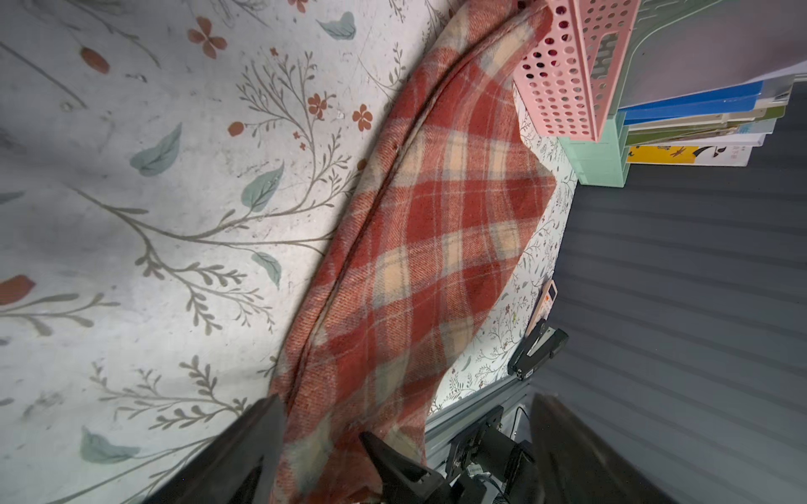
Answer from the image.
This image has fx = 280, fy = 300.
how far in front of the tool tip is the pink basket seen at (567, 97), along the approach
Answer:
0.31 metres.
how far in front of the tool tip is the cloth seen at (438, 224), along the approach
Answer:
0.19 metres.
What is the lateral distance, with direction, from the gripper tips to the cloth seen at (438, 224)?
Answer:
Right: 0.03 metres.
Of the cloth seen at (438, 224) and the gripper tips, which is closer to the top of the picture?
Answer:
The cloth seen at (438, 224).
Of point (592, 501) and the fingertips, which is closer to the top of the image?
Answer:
The fingertips.
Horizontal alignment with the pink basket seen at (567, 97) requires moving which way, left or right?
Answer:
Right.
